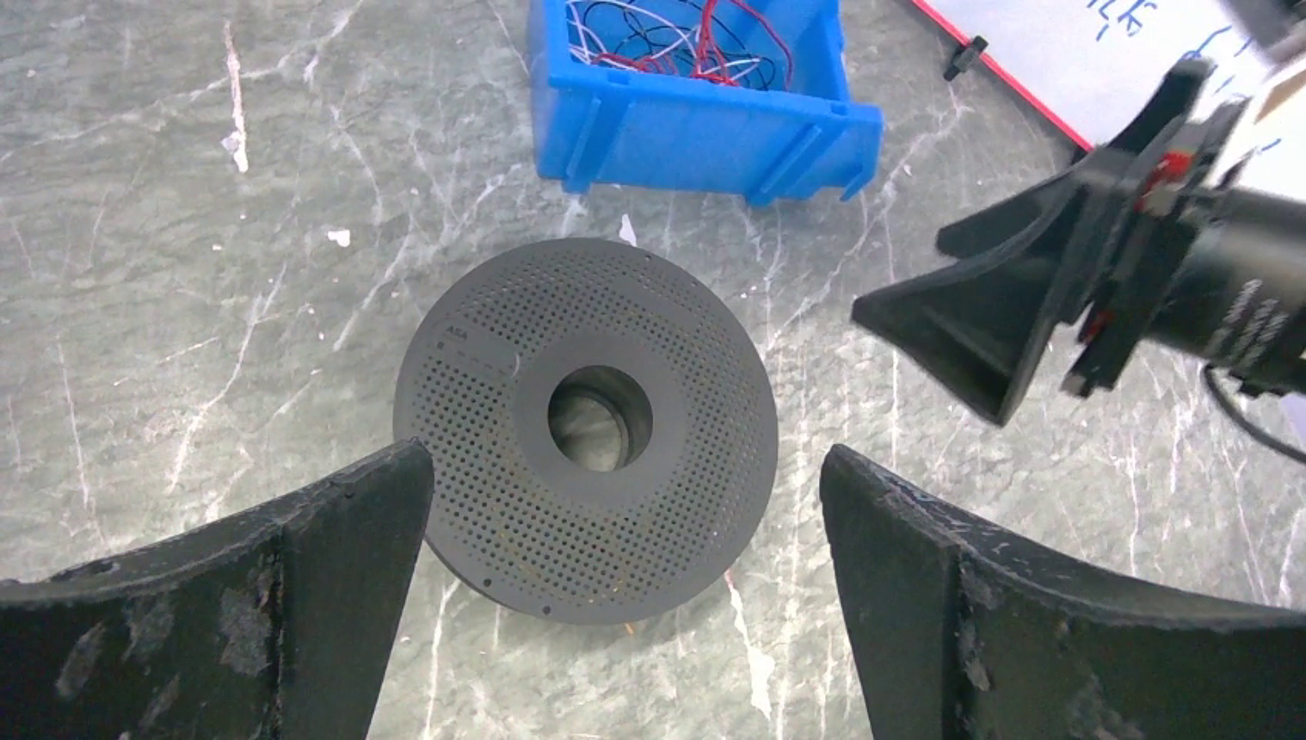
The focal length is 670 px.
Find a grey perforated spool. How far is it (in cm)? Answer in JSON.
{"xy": [592, 548], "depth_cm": 31.8}
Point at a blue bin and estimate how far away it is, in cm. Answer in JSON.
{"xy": [641, 130], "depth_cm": 39.3}
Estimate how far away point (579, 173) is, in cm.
42.5
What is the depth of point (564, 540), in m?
0.315
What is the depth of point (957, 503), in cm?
47.3
